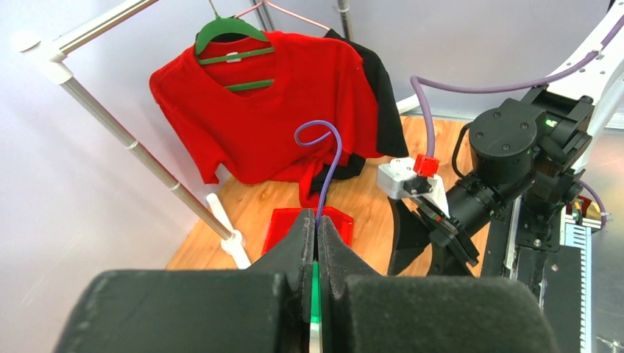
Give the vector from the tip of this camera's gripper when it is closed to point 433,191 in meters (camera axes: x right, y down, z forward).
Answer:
(0.117, -0.007, 0.169)

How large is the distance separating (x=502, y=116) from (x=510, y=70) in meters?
0.580

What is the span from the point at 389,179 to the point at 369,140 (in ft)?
1.194

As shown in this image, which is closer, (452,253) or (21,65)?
(452,253)

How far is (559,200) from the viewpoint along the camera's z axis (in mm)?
546

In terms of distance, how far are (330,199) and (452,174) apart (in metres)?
0.298

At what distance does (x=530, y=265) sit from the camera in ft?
1.926

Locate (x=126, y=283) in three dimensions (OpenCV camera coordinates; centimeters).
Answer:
(-2.0, 1.1, 3.4)

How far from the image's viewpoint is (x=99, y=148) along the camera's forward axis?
62.6 centimetres

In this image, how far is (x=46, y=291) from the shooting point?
59.2cm

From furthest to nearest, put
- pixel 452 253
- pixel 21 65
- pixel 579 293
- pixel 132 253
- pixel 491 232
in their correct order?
pixel 132 253, pixel 491 232, pixel 579 293, pixel 21 65, pixel 452 253

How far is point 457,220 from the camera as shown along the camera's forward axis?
0.324 metres

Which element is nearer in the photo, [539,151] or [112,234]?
[539,151]

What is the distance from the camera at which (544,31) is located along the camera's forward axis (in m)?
0.670

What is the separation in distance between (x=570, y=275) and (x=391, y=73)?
642 millimetres

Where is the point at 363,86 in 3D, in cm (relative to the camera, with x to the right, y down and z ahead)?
(8.3, -17.0, 58.0)

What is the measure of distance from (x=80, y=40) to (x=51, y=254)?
0.416 meters

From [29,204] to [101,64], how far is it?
28.3 centimetres

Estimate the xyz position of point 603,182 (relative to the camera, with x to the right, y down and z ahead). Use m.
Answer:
(0.587, 0.006, 0.646)

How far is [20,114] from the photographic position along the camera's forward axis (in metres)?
0.513

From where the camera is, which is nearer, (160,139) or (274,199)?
(160,139)

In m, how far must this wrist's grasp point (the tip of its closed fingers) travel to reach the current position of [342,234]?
0.563

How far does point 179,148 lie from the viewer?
789 millimetres

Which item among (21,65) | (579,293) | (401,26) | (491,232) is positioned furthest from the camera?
(401,26)

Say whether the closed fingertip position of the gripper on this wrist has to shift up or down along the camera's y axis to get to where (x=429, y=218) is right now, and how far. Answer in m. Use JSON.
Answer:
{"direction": "down", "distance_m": 0.022}

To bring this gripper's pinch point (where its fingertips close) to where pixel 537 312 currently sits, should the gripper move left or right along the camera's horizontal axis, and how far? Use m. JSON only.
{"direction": "right", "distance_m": 0.024}

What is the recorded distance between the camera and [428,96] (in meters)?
0.921
